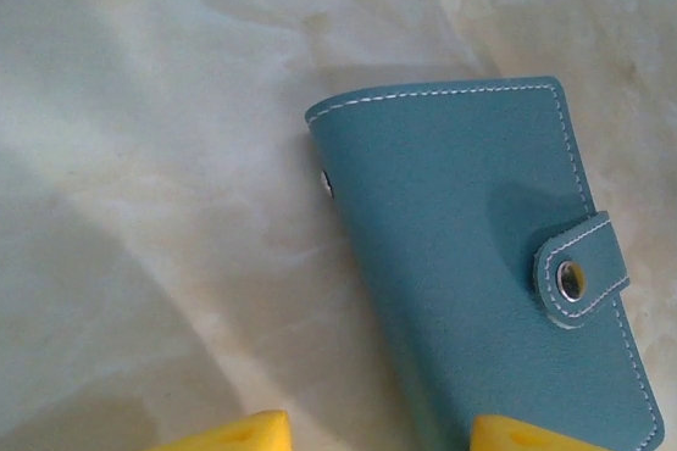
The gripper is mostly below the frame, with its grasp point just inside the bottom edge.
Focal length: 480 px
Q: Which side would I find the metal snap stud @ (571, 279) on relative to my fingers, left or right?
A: Right, I think.
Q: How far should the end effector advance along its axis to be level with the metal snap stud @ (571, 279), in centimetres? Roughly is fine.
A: About 3cm, forward only.
